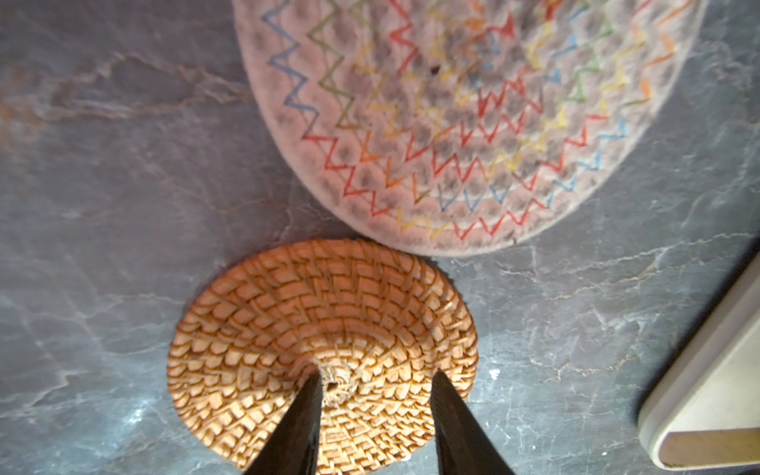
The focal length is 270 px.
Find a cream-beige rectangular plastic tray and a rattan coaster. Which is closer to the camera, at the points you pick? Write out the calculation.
Cream-beige rectangular plastic tray: at (690, 434), depth ≈ 15.3 cm
Rattan coaster: at (344, 309), depth ≈ 8.5 cm
Depths: 8.5 < 15.3
Closer to the camera: rattan coaster
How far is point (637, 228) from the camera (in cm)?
9.5
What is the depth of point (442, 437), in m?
0.081
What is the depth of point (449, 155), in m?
0.069
